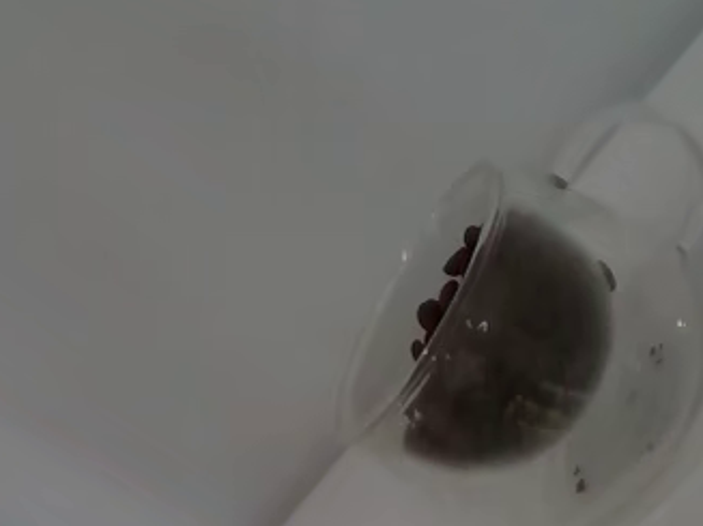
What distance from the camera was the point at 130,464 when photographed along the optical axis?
0.677 m

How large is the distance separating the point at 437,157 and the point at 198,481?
0.234 m

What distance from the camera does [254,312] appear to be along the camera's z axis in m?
0.612

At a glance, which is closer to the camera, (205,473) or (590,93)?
(590,93)

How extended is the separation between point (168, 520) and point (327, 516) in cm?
13.1

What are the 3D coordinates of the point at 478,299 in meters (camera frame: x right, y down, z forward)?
(0.031, 0.009, 0.321)

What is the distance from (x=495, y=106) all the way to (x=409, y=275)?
6.25 inches

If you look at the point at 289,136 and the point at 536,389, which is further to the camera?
the point at 289,136

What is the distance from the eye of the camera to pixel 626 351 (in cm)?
35.7

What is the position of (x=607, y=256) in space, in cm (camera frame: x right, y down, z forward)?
(7.0, -0.2, 35.6)

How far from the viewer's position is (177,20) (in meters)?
0.532

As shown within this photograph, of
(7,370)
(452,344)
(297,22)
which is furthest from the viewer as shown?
(7,370)

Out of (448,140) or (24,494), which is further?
(24,494)

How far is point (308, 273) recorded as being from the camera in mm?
596

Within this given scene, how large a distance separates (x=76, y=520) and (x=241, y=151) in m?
0.258

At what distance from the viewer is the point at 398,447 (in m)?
0.341

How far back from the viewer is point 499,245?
1.068 feet

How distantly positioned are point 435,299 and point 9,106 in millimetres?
253

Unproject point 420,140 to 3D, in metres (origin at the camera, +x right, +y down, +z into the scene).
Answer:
(0.029, -0.051, 0.550)

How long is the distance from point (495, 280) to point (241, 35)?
0.243m

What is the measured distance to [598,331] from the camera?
34.7cm

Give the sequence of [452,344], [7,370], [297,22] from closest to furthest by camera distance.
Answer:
[452,344]
[297,22]
[7,370]

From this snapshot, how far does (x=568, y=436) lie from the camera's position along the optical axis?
0.347 meters
